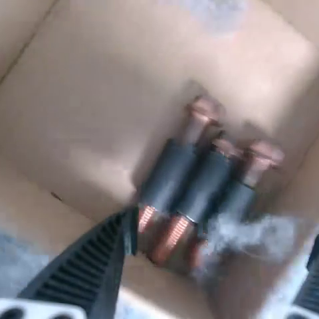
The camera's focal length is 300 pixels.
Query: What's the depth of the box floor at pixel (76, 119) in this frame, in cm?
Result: about 15.6 centimetres
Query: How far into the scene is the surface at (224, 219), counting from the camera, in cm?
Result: about 15.8 centimetres
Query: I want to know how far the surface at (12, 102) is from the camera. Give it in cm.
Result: about 15.4 centimetres
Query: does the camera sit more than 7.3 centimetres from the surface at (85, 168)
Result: yes
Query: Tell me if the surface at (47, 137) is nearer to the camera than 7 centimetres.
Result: no
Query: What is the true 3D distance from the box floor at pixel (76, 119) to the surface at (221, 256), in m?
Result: about 0.107 metres
